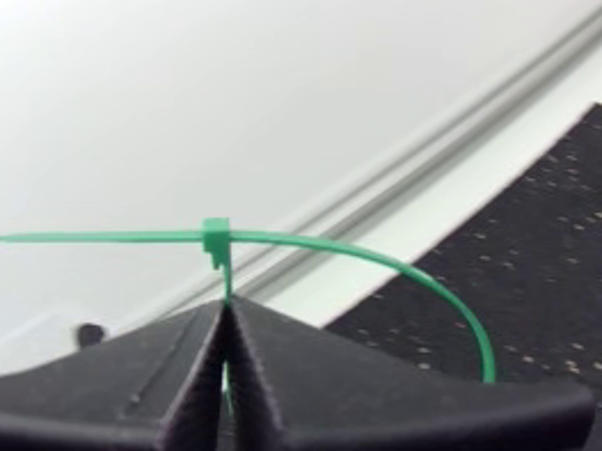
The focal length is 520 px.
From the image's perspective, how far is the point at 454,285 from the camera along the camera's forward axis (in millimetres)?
447

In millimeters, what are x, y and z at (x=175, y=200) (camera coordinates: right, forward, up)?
(-118, 476, 23)

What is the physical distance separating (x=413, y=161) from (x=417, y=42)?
0.133 metres

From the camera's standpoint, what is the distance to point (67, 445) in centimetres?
3.7

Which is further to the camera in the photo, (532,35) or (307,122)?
(532,35)

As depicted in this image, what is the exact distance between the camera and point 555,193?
48.5cm

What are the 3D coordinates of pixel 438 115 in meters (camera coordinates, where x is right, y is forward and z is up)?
(0.169, 0.606, 0.129)

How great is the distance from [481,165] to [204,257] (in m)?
0.328

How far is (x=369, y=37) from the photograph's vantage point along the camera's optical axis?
1.676 ft

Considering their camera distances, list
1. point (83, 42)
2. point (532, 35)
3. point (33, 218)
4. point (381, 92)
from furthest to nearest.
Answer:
point (532, 35) > point (381, 92) > point (33, 218) > point (83, 42)

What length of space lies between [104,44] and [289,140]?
0.207m

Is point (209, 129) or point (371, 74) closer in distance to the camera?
point (209, 129)

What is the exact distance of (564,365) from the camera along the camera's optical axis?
1.139ft

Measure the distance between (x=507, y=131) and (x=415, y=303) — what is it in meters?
0.291

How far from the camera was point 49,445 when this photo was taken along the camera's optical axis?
37mm

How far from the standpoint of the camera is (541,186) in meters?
0.499

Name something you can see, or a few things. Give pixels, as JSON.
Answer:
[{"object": "tie", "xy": [216, 234]}]

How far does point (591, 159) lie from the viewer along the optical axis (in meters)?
0.498
